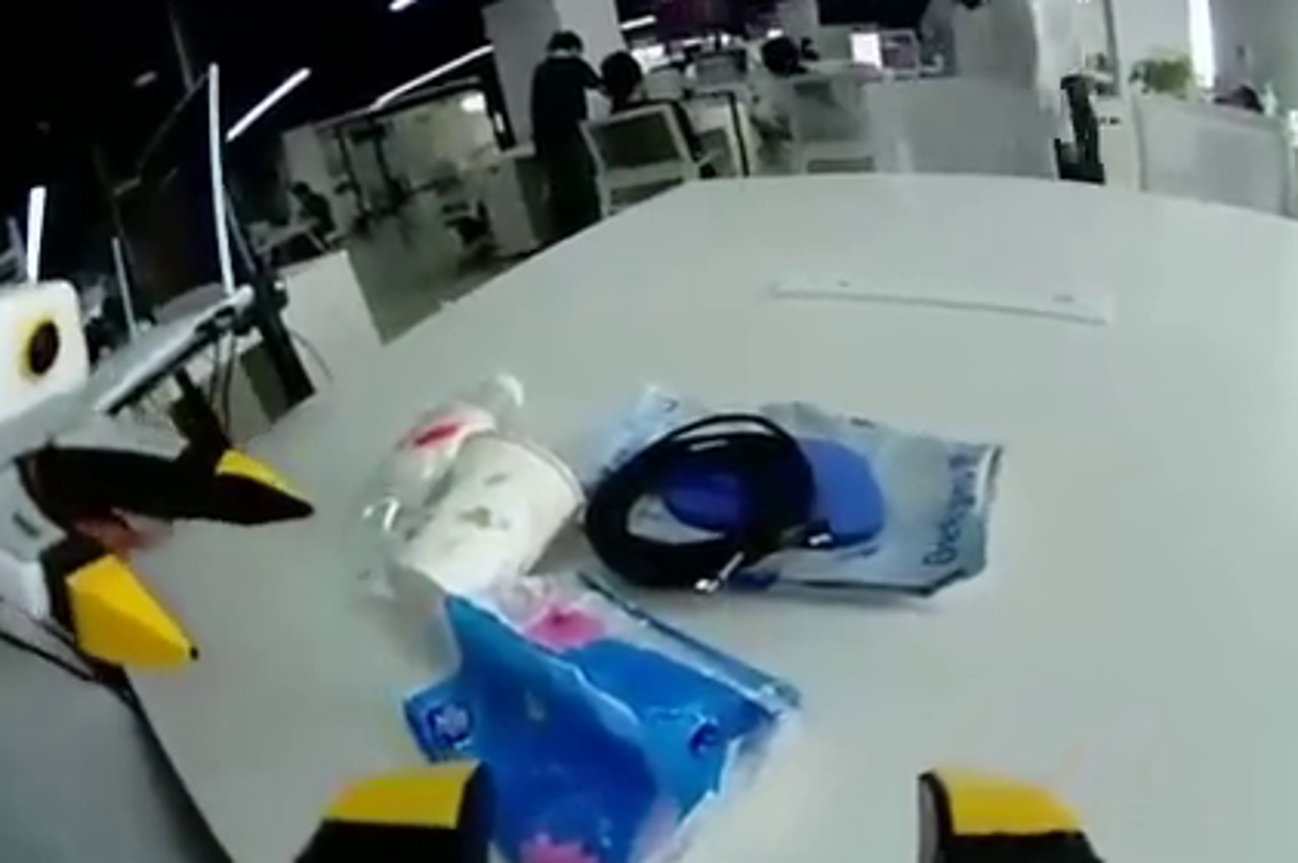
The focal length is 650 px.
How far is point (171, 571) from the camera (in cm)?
39.7
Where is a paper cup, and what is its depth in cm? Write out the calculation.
Position in the image: (504, 500)
Edge pixels: (438, 493), (541, 554)
Size in pixels = √((541 - 438)² + (554 - 493)²) = 120 px
Physical size ≈ 5.5 cm
Distance from the camera = focal length × physical size / size in pixels = 650 × 5.5 / 120 = 29.8 cm
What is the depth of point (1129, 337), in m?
0.394
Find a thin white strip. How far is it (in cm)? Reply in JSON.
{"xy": [300, 75], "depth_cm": 389.4}
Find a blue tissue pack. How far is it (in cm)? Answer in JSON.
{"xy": [608, 722], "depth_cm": 20.0}
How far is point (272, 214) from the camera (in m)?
4.261
